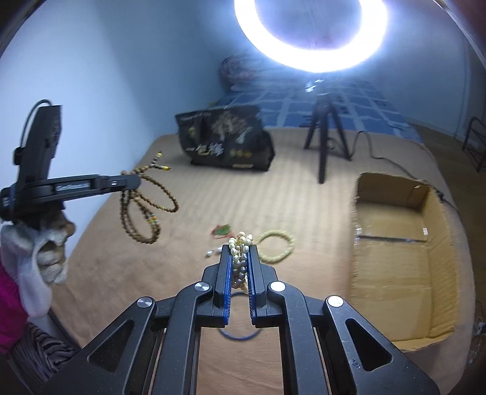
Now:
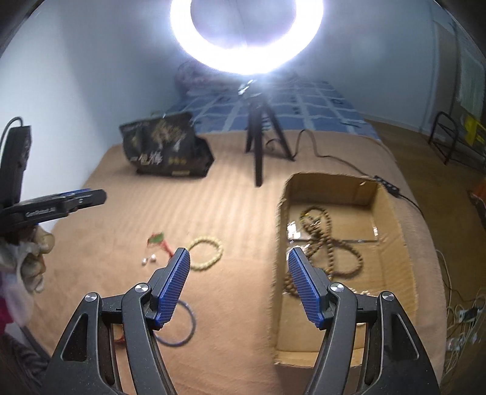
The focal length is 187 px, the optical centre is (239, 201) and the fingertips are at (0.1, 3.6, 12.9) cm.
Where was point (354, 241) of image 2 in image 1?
[408, 240]
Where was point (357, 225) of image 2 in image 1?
[410, 225]
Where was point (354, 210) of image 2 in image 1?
[407, 211]
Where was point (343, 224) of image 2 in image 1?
[399, 224]
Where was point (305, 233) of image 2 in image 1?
[369, 230]
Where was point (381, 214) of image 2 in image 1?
[431, 217]
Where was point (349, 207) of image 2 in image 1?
[403, 209]
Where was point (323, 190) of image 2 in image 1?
[383, 190]
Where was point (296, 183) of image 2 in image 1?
[362, 182]
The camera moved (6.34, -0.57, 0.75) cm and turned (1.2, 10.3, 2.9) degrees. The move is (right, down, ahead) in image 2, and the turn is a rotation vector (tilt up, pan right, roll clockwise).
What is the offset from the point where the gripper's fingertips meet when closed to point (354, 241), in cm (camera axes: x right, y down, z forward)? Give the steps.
In image 1: (408, 240)
Lens distortion: too large to triangulate
Depth by eye ≈ 24.7 cm
Right of the camera ≈ 18.1 cm
Down from the camera ≈ 6.2 cm
From the fingertips = (right, down, depth) - fingertips = (18.1, 6.2, 24.7) - (0.1, 3.6, 12.9) = (18.0, 2.6, 11.8) cm
Is that point where the fingertips would close? no
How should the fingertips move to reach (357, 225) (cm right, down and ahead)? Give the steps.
In image 1: (410, 225)
Lens distortion: too large to triangulate
Depth by eye ≈ 26.4 cm
Right of the camera ≈ 19.6 cm
Down from the camera ≈ 3.9 cm
From the fingertips = (right, down, depth) - fingertips = (19.6, 3.9, 26.4) - (0.1, 3.6, 12.9) = (19.5, 0.3, 13.5) cm
Is that point where the fingertips would close? no
